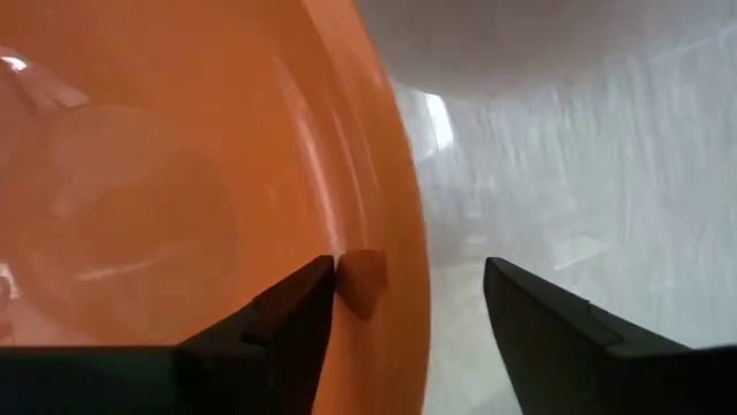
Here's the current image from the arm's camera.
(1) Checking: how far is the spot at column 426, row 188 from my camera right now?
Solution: It's 0.156 m away.
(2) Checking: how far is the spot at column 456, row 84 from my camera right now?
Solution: It's 0.155 m away.
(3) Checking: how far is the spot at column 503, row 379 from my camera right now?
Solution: It's 0.161 m away.
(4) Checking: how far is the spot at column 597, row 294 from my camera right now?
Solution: It's 0.160 m away.
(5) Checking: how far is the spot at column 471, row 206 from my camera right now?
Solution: It's 0.157 m away.
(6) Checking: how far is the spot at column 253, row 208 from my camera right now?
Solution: It's 0.128 m away.
